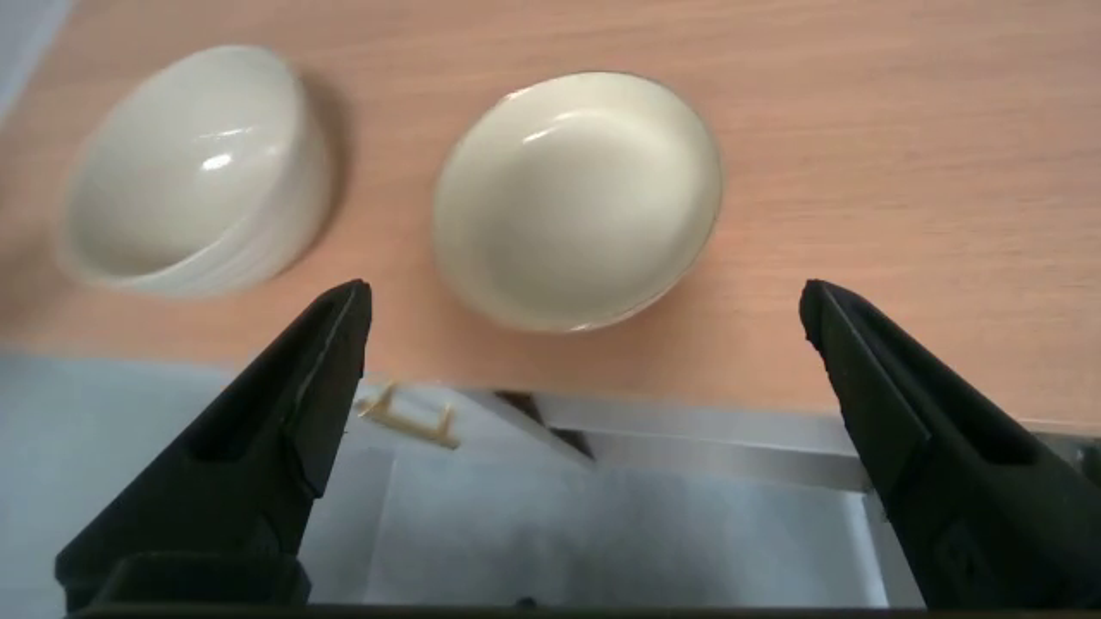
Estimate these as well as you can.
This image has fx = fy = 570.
Prompt: Given the brass handle and the deep off-white bowl seen at (578, 188), return the one closer to the camera. Return JSON.
Response: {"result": "deep off-white bowl"}

Prompt: How broad is the deep off-white bowl seen at (578, 188), in cm? Roughly is fine. Return JSON.
Response: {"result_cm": 14}

Prompt: What's the spatial distance between the deep off-white bowl seen at (578, 188) and the brass handle seen at (372, 410), in cm? Roughly is fine. Return JSON.
Response: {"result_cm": 21}

